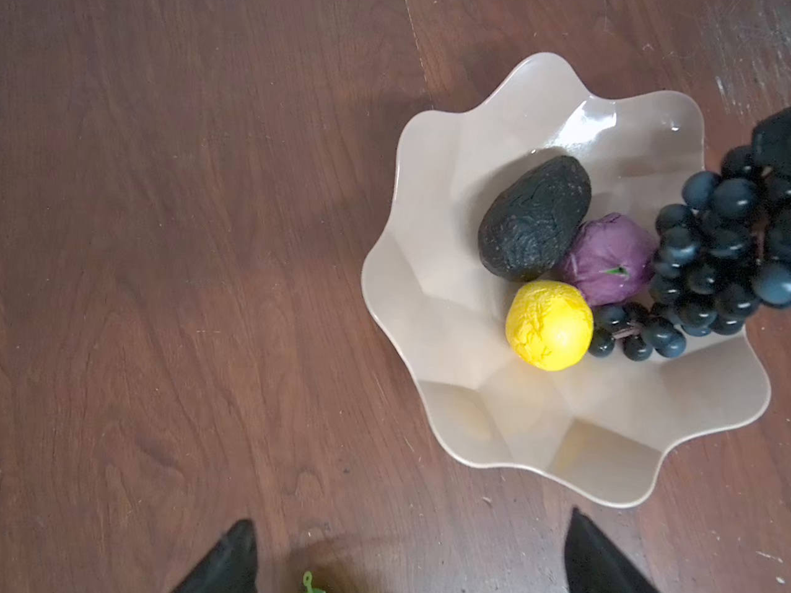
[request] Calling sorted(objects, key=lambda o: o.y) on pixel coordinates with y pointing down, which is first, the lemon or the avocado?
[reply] the avocado
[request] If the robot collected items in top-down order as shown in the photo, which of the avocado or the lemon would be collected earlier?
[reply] the avocado
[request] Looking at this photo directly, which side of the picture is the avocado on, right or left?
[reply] right
